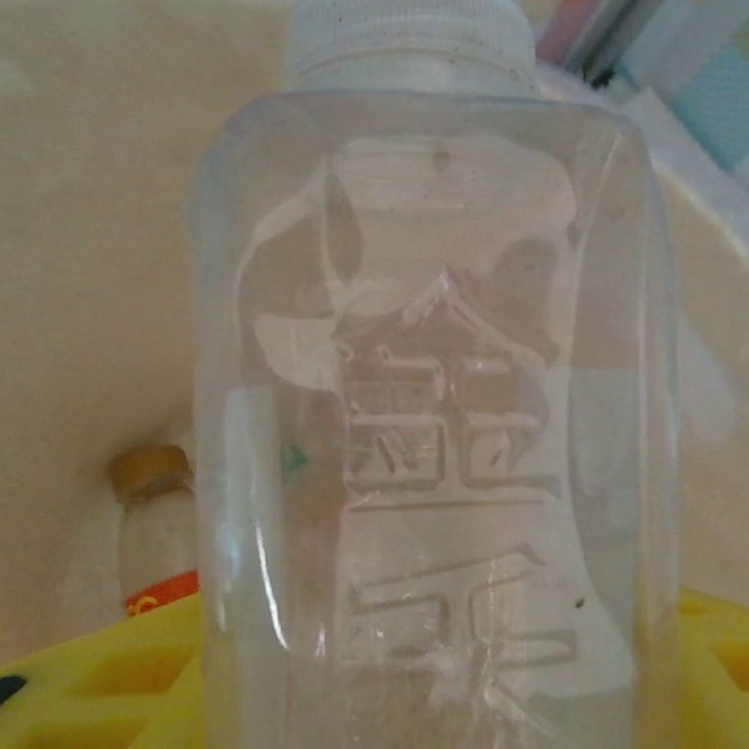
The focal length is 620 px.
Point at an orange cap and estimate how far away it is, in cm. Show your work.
Location: (145, 472)
Edges: (143, 448), (156, 495)
Apparent span = √((156 - 143)² + (495 - 448)²) = 49 px
Actual span ≈ 2.7 cm
Depth = focal length × actual span / apparent span = 620 × 2.7 / 49 = 34.2 cm
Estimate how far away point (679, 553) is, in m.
0.18
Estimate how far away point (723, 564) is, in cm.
16.6
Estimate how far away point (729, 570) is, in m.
0.16
